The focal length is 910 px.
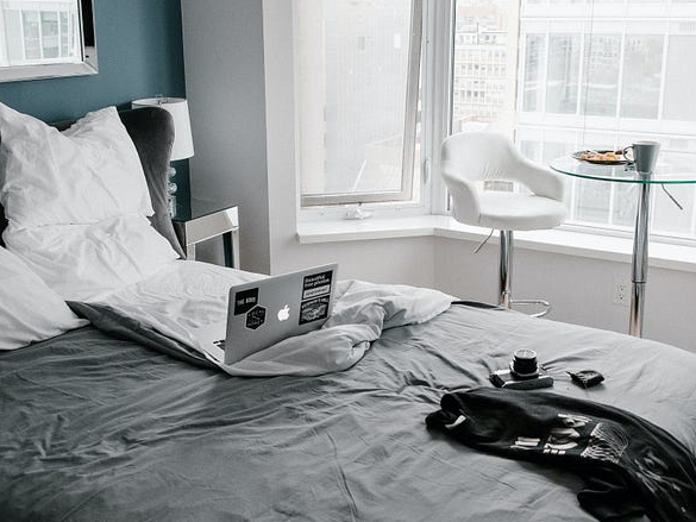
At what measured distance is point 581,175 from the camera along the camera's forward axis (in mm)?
3706

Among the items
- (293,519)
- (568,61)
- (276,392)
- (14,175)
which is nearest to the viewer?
(293,519)

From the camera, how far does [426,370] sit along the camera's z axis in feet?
8.72

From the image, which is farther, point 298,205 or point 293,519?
point 298,205

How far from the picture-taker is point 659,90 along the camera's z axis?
4366mm

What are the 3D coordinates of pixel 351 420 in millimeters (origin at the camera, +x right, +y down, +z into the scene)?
(10, 409, 2343)

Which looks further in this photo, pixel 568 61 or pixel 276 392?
pixel 568 61

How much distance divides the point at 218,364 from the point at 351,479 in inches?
29.3

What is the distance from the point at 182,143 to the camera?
4.11 m

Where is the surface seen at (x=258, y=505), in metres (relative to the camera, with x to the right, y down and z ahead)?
(-0.19, 0.53, 1.97)

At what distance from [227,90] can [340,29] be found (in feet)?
2.24

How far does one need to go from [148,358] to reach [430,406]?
35.3 inches

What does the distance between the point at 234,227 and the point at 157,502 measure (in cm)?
246

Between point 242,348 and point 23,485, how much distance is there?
30.7 inches

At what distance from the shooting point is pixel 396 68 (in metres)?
4.74

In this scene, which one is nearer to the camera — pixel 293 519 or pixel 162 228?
pixel 293 519

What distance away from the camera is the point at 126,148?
364 centimetres

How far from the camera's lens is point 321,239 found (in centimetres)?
458

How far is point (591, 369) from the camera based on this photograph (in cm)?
264

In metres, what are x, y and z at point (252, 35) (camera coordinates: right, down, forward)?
(-0.45, -1.07, 4.27)

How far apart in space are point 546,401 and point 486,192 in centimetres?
223

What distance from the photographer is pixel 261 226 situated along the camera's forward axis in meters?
4.52

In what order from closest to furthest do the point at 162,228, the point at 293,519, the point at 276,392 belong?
the point at 293,519 → the point at 276,392 → the point at 162,228
